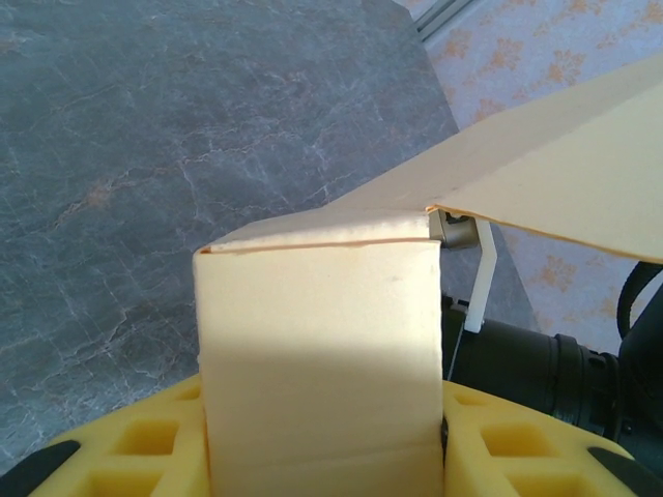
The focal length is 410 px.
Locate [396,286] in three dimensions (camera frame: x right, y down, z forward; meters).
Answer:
(0.011, 0.006, 0.066)

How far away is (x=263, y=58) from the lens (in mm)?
388

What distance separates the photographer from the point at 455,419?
7.1 cm

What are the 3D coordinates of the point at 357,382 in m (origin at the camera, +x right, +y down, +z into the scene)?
(0.005, 0.022, 0.066)

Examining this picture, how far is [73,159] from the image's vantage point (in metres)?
0.239

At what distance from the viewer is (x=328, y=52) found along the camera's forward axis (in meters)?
0.473

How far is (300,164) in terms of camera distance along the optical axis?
37.2cm

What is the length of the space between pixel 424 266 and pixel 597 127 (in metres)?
0.043

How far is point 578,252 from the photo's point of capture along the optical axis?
584mm

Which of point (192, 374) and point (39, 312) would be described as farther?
point (192, 374)

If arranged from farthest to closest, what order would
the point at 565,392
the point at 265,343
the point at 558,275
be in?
the point at 558,275
the point at 565,392
the point at 265,343

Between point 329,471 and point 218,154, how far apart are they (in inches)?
11.08

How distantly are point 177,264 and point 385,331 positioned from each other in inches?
8.69

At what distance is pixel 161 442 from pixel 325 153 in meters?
0.359

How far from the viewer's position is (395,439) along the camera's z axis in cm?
6.7

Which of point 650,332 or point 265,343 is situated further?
point 650,332

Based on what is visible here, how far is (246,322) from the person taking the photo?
0.210 ft

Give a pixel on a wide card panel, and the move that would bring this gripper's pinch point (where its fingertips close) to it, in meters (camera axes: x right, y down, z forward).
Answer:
[319, 342], offset (-0.002, -0.020, -0.028)
